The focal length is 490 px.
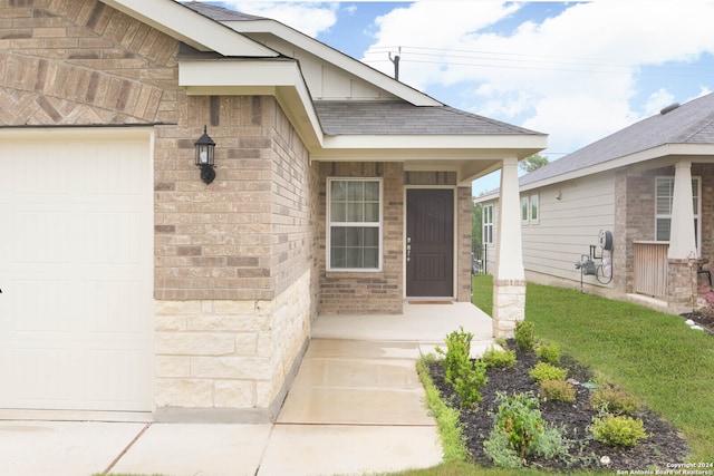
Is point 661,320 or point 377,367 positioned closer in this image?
point 377,367

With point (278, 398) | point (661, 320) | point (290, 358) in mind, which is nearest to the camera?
point (278, 398)

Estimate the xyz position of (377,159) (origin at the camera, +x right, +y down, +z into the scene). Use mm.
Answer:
(282, -1065, 6668)

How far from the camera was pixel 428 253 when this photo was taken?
31.7ft

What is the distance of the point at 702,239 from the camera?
9.69 meters

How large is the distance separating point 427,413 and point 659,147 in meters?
6.91

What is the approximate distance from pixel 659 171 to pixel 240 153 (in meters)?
9.32

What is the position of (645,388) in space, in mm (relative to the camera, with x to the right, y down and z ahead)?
(2717, 1419, 4605)

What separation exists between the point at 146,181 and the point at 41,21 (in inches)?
55.0

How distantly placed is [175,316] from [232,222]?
832 millimetres

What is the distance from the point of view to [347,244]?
27.0 feet

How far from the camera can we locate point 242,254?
367cm

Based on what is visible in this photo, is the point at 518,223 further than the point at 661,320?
No

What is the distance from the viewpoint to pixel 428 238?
9.63 metres

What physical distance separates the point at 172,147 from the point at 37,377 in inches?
85.6

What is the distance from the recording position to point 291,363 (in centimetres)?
488

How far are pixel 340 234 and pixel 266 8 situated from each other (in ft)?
41.0

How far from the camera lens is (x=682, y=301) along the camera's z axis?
8312mm

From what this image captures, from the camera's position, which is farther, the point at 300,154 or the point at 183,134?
the point at 300,154

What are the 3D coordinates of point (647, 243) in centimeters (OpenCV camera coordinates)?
(554, 11, 931)

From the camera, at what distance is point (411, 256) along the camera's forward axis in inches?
380

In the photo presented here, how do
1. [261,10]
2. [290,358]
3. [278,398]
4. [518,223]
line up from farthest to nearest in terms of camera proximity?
[261,10]
[518,223]
[290,358]
[278,398]

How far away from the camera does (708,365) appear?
5391 mm
